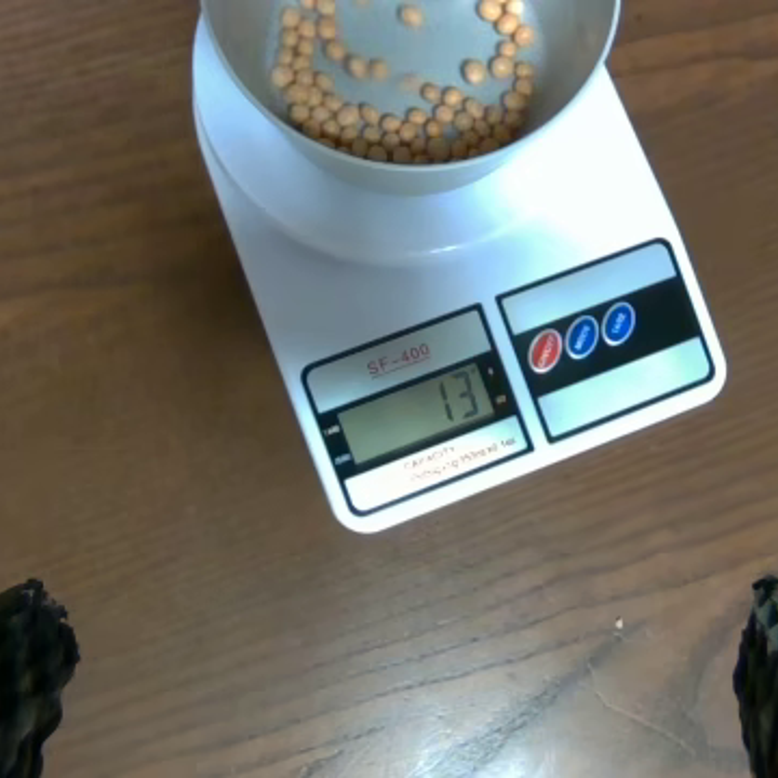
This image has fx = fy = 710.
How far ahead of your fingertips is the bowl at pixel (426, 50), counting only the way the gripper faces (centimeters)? About 19.3 cm.
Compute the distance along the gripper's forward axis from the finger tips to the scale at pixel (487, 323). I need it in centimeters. It's 16.2 cm.
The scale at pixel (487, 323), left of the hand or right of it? Looks like right.
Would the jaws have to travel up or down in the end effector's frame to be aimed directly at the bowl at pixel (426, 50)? Move the gripper up.
